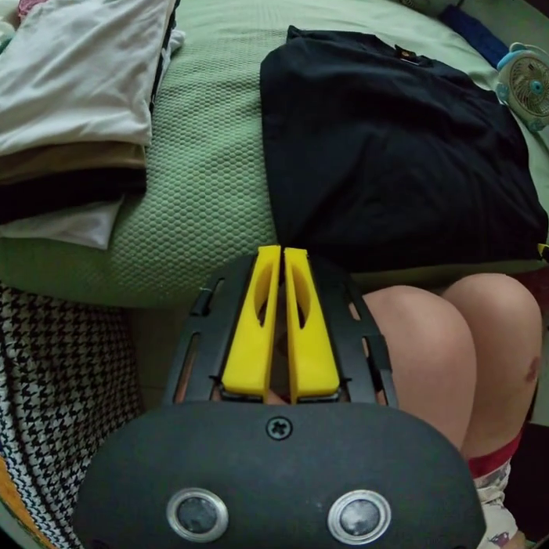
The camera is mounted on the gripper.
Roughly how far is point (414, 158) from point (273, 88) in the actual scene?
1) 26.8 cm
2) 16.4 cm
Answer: 1
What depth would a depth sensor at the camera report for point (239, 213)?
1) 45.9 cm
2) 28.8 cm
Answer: 2
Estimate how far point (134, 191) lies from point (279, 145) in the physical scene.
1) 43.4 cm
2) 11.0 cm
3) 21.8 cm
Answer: 3
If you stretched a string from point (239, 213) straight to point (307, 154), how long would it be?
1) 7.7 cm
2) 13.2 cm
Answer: 2
